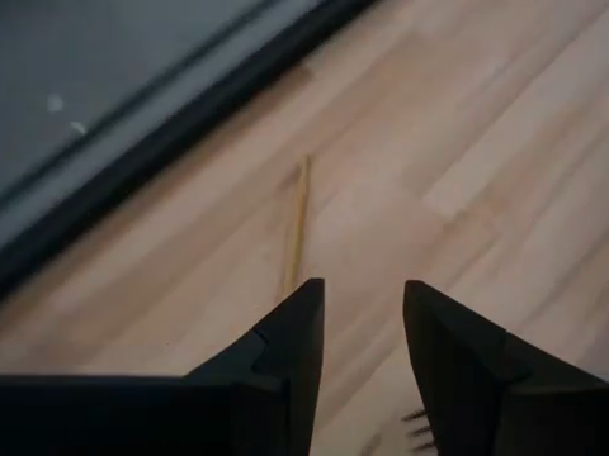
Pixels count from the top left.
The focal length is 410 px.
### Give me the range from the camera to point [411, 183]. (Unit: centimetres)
24.0 cm.

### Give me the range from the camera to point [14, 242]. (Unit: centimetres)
24.4 cm.

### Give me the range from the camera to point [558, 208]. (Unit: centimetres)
22.0 cm.

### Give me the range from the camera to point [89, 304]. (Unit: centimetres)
23.8 cm.

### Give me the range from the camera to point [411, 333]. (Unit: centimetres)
9.7 cm.

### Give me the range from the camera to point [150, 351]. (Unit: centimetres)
22.2 cm.

